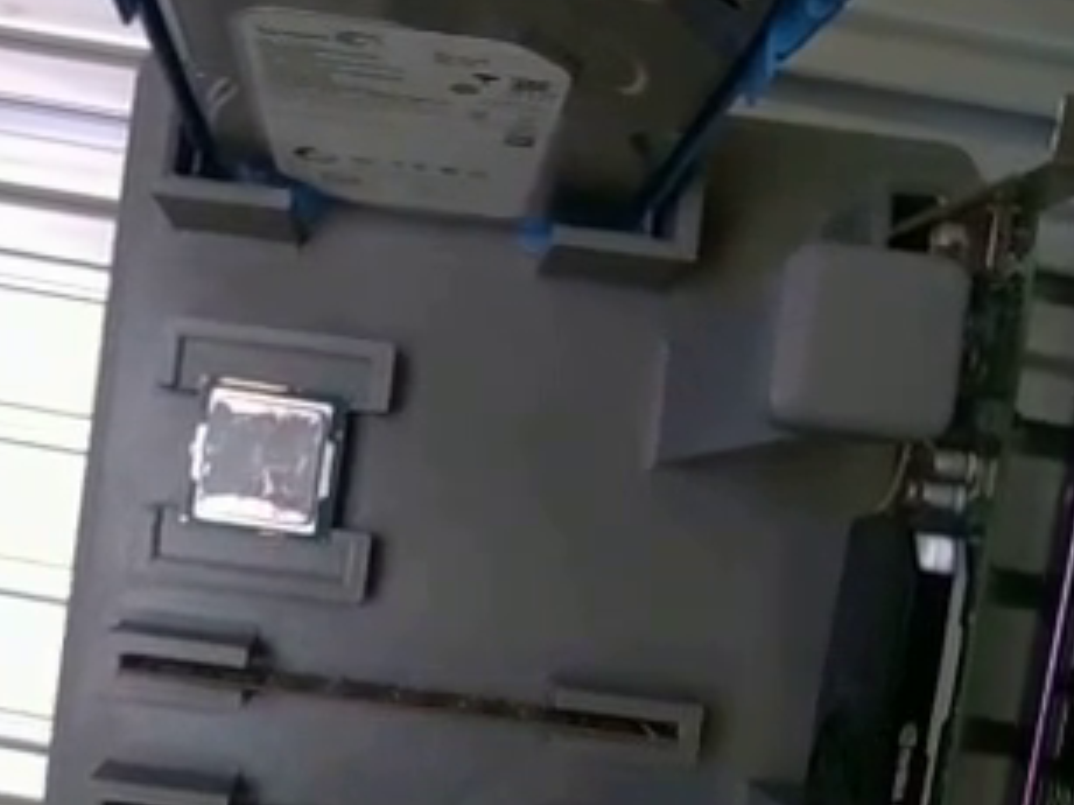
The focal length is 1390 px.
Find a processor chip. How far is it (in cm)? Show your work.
Location: (267, 446)
Edge pixels: (190, 448), (336, 468)
Size in pixels = sqrt((336 - 190)**2 + (468 - 448)**2) = 147 px
Real size ~ 3.6 cm
Distance from the camera = focal length * real size / size in pixels = 1390 * 3.6 / 147 = 34.0 cm
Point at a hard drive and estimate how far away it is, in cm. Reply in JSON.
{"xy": [435, 26], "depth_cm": 22.8}
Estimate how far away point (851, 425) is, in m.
0.22
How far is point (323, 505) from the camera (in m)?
0.34
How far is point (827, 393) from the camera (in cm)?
21.5
